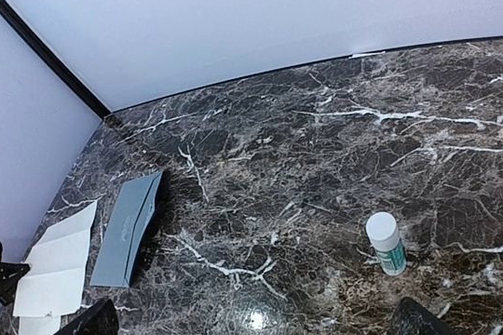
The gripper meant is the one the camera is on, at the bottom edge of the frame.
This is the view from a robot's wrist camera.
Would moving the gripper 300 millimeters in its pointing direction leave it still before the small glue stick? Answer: No.
